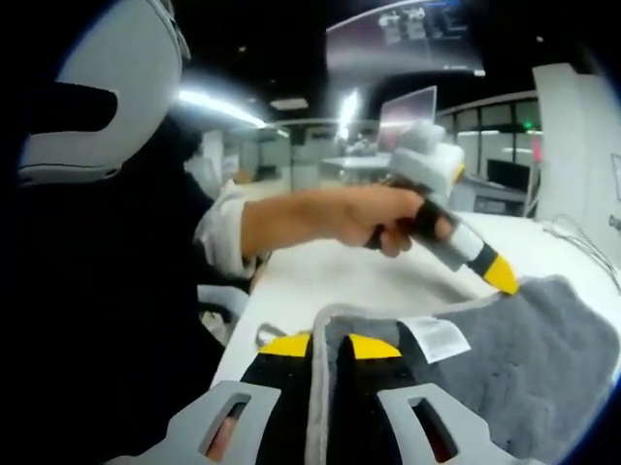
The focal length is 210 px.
**Check whether the distance from the camera to the point at (441, 359) exceeds 0.2 meters. Format: JSON**
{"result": false}

**Compare the depth of the point at (423, 334) and the point at (404, 102); which is closer to the camera? Format: JSON**
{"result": "point at (423, 334)"}

**Distance, the point at (353, 216) to the point at (423, 334) in meters? Format: JSON**
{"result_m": 0.127}

**Estimate the distance that separates the point at (441, 359) and the point at (296, 356). Give it in meters. Format: JSON**
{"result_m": 0.110}

